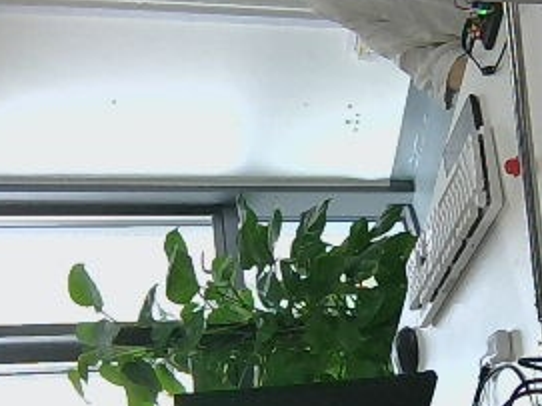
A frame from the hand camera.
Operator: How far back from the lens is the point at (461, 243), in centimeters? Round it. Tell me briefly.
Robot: The distance between the lens and the point at (461, 243) is 136 centimeters.
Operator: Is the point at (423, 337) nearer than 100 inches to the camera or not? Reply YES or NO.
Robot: YES
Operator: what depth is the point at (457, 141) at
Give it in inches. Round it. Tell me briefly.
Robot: Measured from the camera, the point at (457, 141) is 56 inches away.
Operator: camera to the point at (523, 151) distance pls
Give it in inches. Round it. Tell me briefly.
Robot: The z-distance from the camera to the point at (523, 151) is 42 inches.
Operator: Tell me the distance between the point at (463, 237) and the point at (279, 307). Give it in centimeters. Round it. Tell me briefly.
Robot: The point at (279, 307) lies at a distance from the point at (463, 237) of about 192 centimeters.
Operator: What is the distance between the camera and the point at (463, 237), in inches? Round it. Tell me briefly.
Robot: Measured from the camera, the point at (463, 237) is 53 inches away.
